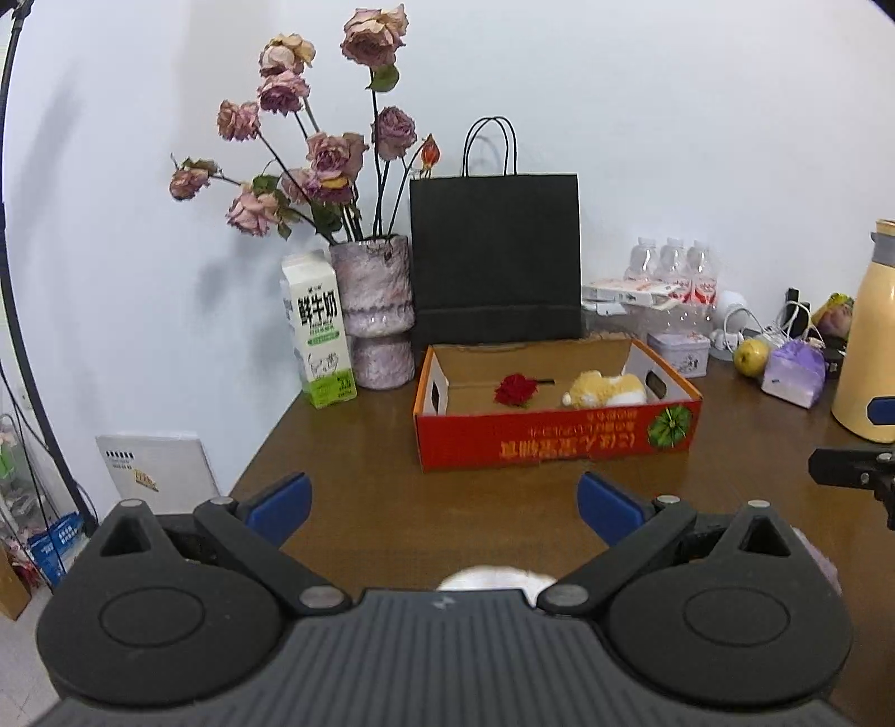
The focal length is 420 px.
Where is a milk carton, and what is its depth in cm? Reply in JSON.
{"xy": [319, 330], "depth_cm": 59.5}
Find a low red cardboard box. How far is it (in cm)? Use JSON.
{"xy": [537, 439], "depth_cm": 43.3}
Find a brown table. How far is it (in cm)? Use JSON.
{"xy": [347, 476], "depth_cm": 46.0}
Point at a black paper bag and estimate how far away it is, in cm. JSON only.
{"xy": [495, 258], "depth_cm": 59.9}
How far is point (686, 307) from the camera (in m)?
0.67
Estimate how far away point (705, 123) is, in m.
0.58
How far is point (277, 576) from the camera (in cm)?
6.3
